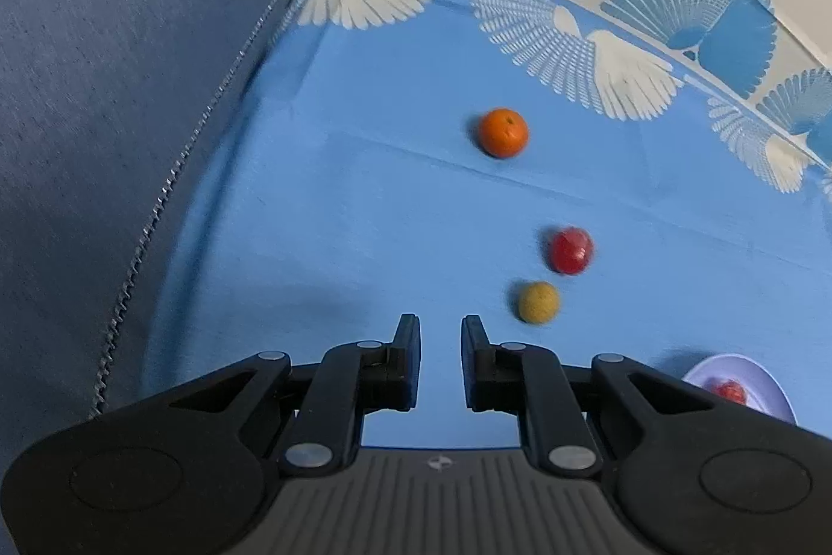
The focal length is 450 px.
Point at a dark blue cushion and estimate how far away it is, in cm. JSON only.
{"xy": [125, 55], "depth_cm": 14.6}
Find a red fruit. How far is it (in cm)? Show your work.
Location: (570, 251)
Opposite edges: (571, 227), (571, 274)
Size in the image = 274 - 227 = 47 px
Actual size ≈ 3.3 cm
Distance from the camera = focal length × actual size / size in the image = 450 × 3.3 / 47 = 31.6 cm
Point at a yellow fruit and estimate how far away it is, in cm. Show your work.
Location: (538, 302)
Opposite edges: (514, 303), (560, 303)
Size in the image = 560 - 514 = 46 px
Actual size ≈ 3.0 cm
Distance from the camera = focal length × actual size / size in the image = 450 × 3.0 / 46 = 29.3 cm
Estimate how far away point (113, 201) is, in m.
0.154
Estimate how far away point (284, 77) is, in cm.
31.4
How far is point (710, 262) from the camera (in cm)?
36.5
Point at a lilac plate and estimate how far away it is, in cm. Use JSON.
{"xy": [770, 393], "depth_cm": 28.7}
